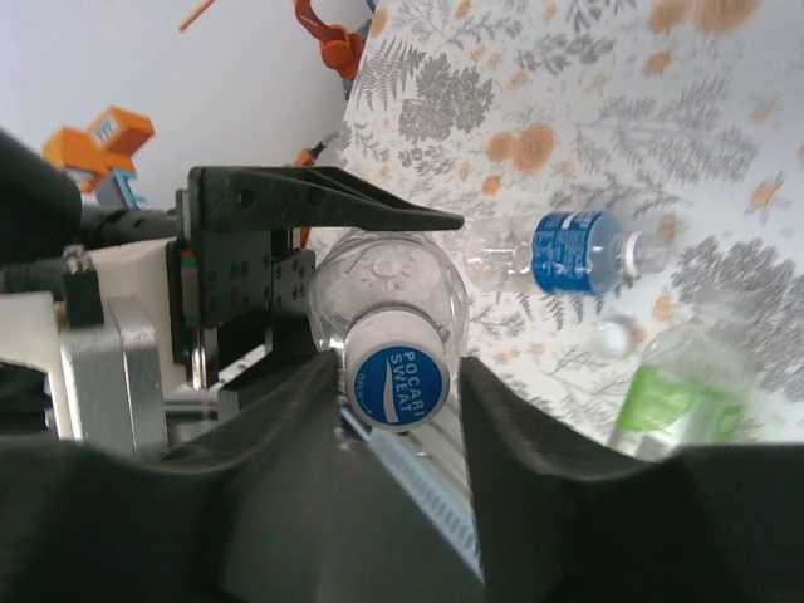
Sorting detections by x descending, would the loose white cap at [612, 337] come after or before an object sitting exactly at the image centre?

before

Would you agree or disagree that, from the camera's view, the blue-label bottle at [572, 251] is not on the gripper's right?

disagree

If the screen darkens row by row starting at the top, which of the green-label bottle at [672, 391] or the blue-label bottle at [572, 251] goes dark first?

the blue-label bottle

